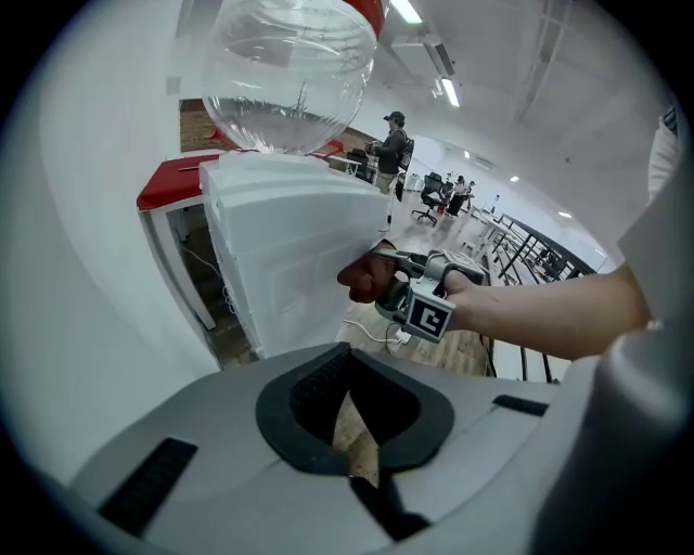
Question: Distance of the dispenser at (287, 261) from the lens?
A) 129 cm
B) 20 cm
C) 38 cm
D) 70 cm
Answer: B

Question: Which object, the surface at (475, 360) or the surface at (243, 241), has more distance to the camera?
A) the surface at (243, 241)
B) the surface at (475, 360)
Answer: B

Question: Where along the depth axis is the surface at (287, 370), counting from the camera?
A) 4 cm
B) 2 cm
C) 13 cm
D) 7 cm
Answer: D

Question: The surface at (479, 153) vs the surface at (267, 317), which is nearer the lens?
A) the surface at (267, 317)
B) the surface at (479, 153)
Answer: A

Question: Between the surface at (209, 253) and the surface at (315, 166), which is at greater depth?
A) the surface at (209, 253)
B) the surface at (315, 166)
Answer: A

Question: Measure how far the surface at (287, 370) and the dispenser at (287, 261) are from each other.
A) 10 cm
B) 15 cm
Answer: B

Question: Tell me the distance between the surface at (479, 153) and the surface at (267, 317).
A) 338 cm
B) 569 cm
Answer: B

